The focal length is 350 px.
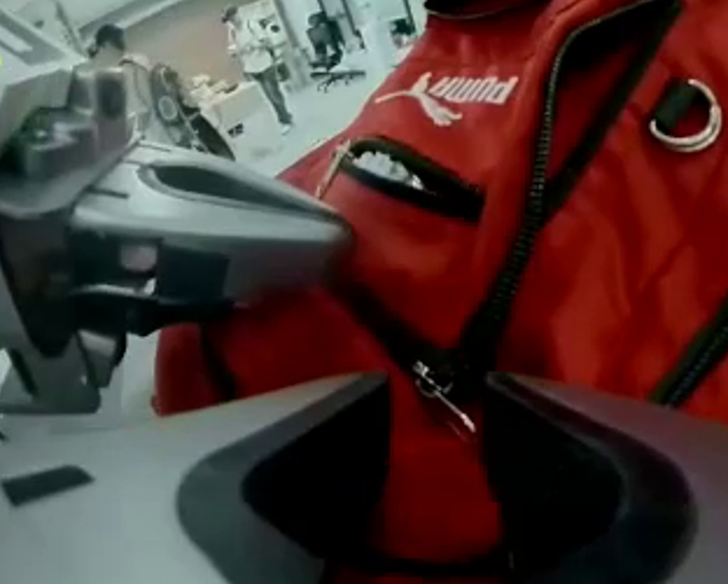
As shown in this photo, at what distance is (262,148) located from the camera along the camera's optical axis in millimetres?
3749

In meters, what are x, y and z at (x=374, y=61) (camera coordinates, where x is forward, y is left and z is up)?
(3.982, -0.036, 2.989)

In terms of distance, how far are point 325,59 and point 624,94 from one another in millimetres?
5615

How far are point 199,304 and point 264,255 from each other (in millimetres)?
38

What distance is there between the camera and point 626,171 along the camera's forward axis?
0.108 meters

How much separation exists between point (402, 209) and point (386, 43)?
4.805 meters

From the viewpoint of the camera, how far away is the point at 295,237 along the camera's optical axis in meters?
0.143

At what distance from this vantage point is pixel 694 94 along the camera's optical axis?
8.8 centimetres

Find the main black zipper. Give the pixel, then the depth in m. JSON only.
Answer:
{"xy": [540, 190], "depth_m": 0.120}

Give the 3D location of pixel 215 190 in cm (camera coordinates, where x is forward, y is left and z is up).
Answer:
(15.9, 7.1, 4.5)

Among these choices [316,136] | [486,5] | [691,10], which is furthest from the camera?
[316,136]

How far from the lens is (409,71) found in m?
0.219

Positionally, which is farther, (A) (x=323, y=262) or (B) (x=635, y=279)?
(A) (x=323, y=262)

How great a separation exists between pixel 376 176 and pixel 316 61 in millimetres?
5766

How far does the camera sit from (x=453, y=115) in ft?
0.560

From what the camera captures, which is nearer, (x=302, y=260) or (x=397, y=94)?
(x=302, y=260)

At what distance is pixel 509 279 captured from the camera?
12.5 cm

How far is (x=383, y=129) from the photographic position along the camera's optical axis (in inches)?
7.52
